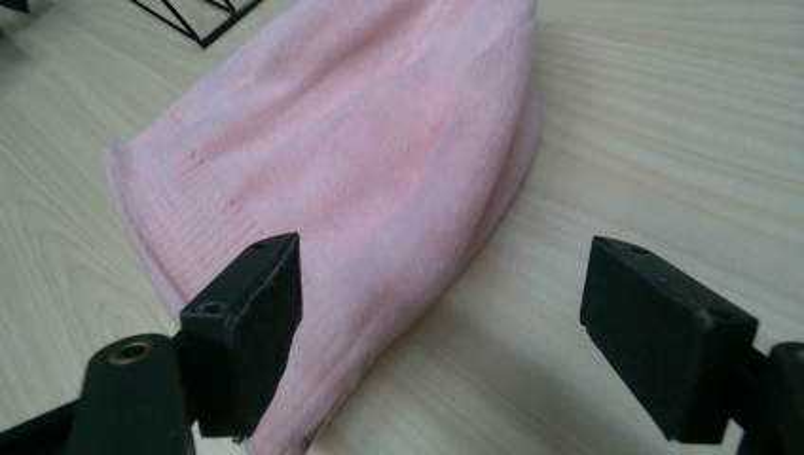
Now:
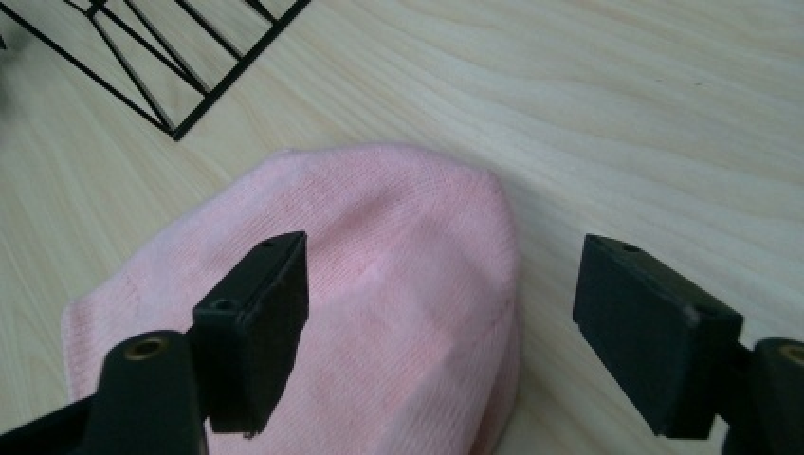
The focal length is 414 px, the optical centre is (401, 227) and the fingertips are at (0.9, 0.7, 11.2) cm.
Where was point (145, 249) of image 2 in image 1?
[190, 91]
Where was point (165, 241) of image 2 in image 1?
[214, 76]
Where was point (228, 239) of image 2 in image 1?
[283, 45]
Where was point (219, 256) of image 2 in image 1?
[274, 62]
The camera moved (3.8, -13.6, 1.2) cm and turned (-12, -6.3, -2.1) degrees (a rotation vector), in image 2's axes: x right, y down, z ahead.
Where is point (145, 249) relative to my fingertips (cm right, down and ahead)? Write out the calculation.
Match in image 1: (190, 91)
Lens distortion: small
Without the rotation = (190, 91) rotated by (12, 6.3, 2.1) degrees = (234, -11)
Shift in y = -11 - 249 = -260 px
Pixels from centre = -11 - 227 = -238 px
Depth = (focal length × move down - pixels from centre × move ahead) / shift = (414 × (-13.6) - (-238) × 1.2) / (-260) = (-5630.4 - (-285.6)) / (-260) = -5344.8 / (-260) = 20.6 cm
Right of the camera = (x - centre x) × depth / focal length = (145 - 401) × 20.6 / 414 = -12.7 cm
Down from the camera = (y - centre y) × depth / focal length = (249 - 227) × 20.6 / 414 = 1.1 cm
From the fingertips = (right, down, depth) - fingertips = (-12.7, 1.1, 20.6) - (0.9, 0.7, 11.2) = (-13.6, 0.4, 9.4) cm
Between the fingers? no
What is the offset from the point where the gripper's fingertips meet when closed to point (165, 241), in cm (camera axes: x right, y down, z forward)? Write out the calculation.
Match in image 1: (214, 76)
Lens distortion: small
Without the rotation = (214, 76) rotated by (12, 6.3, 2.1) degrees = (258, -29)
Shift in y = -29 - 241 = -270 px
Pixels from centre = -29 - 227 = -256 px
Depth = (focal length × move down - pixels from centre × move ahead) / shift = (414 × (-13.6) - (-256) × 1.2) / (-270) = (-5630.4 - (-307.2)) / (-270) = -5323.2 / (-270) = 19.7 cm
Right of the camera = (x - centre x) × depth / focal length = (165 - 401) × 19.7 / 414 = -11.2 cm
Down from the camera = (y - centre y) × depth / focal length = (241 - 227) × 19.7 / 414 = 0.7 cm
From the fingertips = (right, down, depth) - fingertips = (-11.2, 0.7, 19.7) - (0.9, 0.7, 11.2) = (-12.1, 0.0, 8.5) cm
Between the fingers? no
